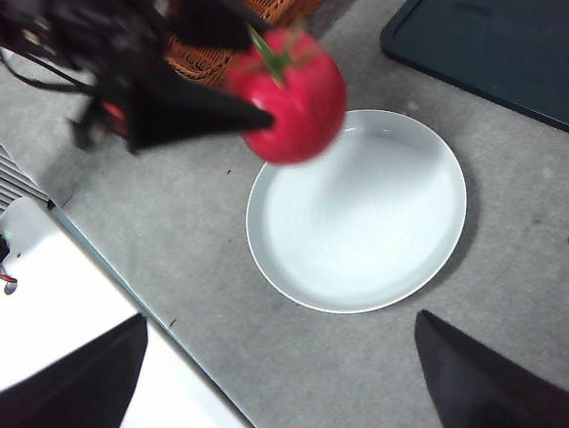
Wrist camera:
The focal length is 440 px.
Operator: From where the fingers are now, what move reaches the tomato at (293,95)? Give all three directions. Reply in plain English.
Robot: In gripper coordinates, the offset from the fingertips to the tomato at (293,95) is 0.6 cm to the right, 5.0 cm up and 13.6 cm forward.
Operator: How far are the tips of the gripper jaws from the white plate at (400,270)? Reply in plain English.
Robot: Straight-line range from the fingertips to the white plate at (400,270): 24.1 cm.
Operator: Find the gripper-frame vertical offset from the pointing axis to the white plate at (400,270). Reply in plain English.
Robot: For the arm to point straight at the white plate at (400,270), its up/down shift in the gripper's own frame is 9.0 cm down.
